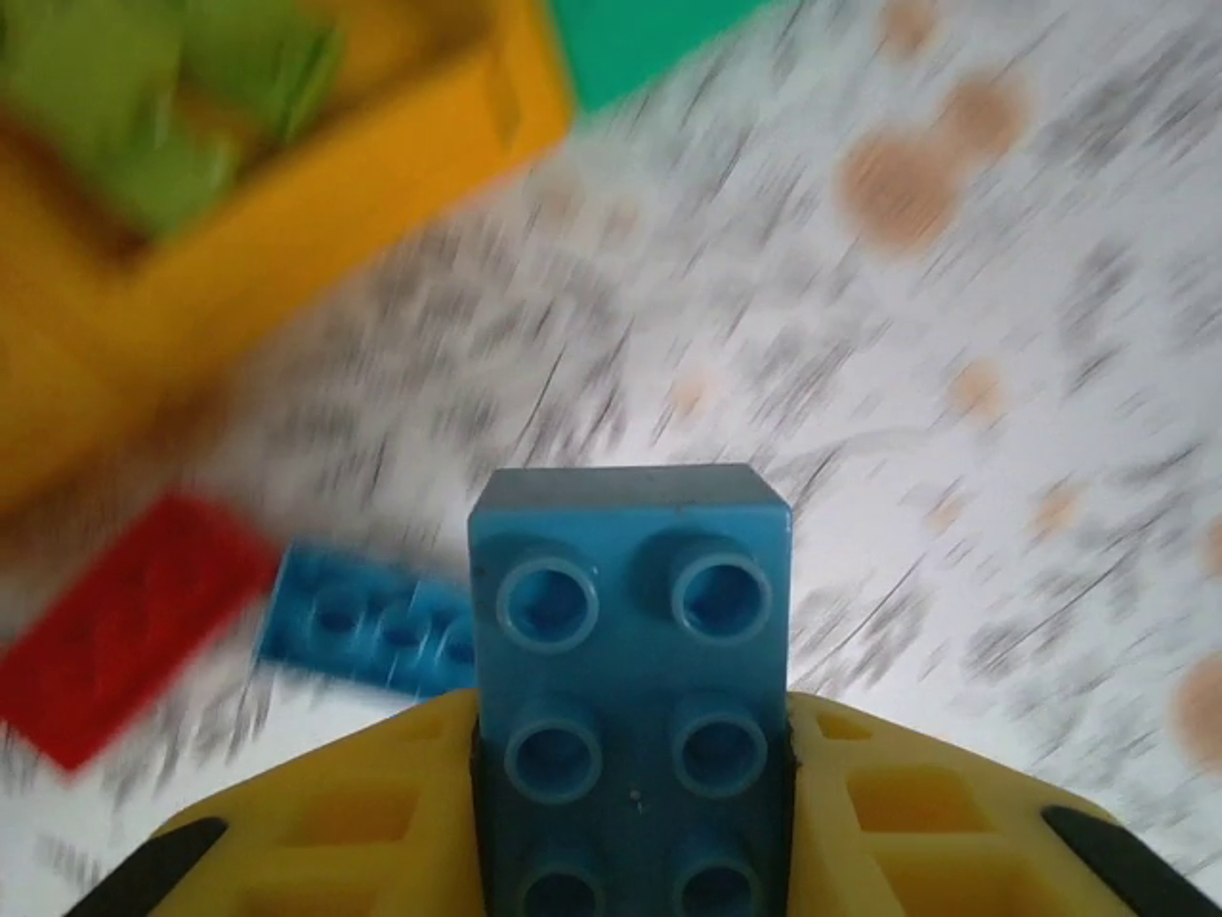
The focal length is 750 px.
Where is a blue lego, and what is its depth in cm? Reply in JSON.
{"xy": [629, 612], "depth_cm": 7.4}
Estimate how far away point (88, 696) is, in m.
0.17
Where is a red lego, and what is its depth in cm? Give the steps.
Location: (125, 631)
Opposite edges: (82, 577), (178, 673)
Apparent size = sqrt((178 - 82)^2 + (673 - 577)^2) = 136 px
Actual size: about 3.2 cm
Depth = focal length * actual size / apparent size = 750 * 3.2 / 136 = 17.6 cm
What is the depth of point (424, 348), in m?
0.21
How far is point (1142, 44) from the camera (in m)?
0.25
